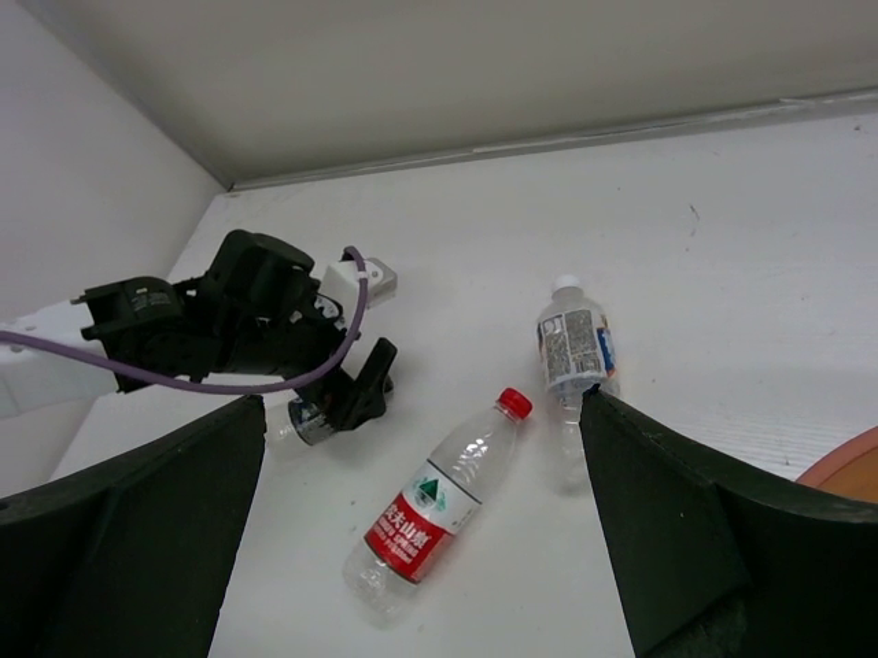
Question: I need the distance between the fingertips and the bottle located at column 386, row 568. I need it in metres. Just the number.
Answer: 0.364

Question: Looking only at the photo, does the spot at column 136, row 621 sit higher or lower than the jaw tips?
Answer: Lower.

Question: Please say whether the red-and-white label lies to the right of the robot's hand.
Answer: No.

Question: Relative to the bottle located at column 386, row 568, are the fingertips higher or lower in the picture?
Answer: Higher.

